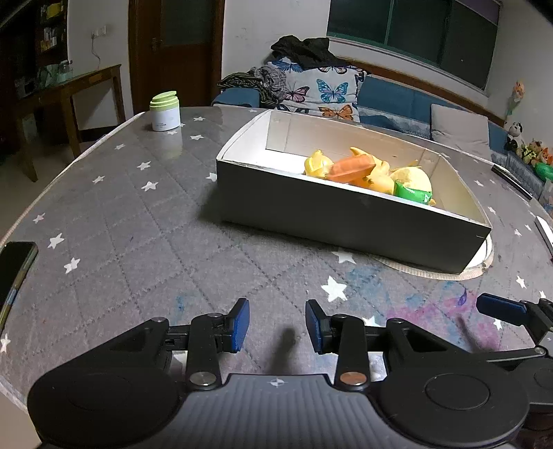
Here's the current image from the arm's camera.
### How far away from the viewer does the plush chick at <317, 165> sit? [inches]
11.5

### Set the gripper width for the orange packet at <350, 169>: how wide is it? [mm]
26

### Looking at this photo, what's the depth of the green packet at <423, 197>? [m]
0.236

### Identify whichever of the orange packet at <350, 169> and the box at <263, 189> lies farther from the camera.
orange packet

